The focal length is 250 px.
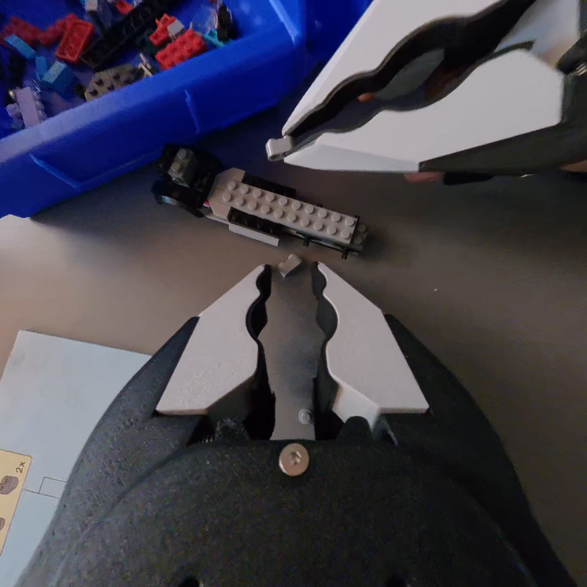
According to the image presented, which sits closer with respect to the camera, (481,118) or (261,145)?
(481,118)

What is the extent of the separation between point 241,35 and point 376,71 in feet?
0.455

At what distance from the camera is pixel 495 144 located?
0.286ft

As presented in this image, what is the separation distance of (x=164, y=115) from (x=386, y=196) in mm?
134

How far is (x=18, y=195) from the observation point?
12.8 cm

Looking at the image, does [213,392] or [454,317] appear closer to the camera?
[213,392]

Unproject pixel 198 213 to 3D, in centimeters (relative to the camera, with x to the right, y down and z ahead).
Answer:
(-5.7, -4.8, 14.7)

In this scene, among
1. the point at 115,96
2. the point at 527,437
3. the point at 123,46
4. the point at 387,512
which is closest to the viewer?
the point at 387,512

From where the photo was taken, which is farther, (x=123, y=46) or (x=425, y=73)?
(x=123, y=46)

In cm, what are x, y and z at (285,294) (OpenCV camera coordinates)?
(-0.5, 0.1, 15.3)

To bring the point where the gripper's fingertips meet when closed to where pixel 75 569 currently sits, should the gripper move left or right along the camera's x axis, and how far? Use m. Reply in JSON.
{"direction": "left", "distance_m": 0.034}

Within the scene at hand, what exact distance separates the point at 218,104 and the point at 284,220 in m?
0.069

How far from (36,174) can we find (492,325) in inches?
10.26

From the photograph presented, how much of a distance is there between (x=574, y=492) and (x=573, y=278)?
0.392 ft

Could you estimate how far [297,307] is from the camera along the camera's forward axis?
0.497 ft

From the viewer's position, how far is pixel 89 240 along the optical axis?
160mm

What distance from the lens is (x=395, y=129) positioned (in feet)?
0.317

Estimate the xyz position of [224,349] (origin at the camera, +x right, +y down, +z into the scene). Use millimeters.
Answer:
(-23, 18, 81)

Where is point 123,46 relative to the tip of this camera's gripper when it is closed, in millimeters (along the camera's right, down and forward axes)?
(-120, -157, 21)

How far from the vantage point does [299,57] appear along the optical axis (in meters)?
0.127

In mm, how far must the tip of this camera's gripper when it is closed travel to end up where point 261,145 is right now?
90

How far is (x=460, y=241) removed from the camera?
156mm

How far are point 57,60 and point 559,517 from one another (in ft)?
1.396

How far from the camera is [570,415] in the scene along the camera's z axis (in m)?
0.139

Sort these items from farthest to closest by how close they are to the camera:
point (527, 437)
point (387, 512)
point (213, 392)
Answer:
point (527, 437) → point (213, 392) → point (387, 512)

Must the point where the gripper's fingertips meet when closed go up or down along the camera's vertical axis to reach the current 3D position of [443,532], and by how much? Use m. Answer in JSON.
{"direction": "down", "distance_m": 0.056}

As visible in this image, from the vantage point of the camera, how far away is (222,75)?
0.119 m
